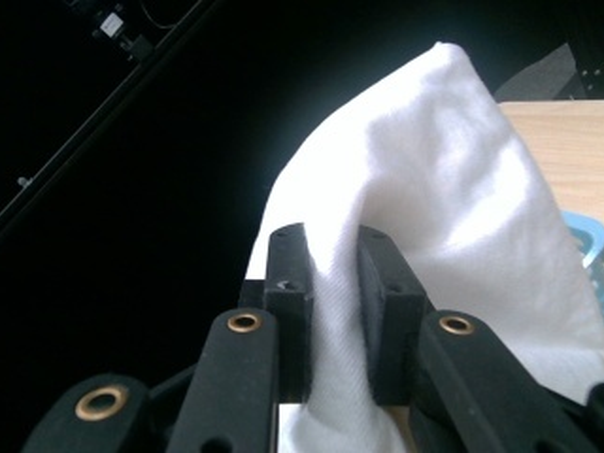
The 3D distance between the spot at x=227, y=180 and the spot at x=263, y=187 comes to 93 mm.
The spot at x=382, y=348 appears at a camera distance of 74 mm.
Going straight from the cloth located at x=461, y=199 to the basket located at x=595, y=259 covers 184 mm.
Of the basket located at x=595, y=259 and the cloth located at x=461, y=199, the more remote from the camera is the basket.
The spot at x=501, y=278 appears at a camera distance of 114 mm.
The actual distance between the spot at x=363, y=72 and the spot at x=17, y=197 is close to 830 mm.
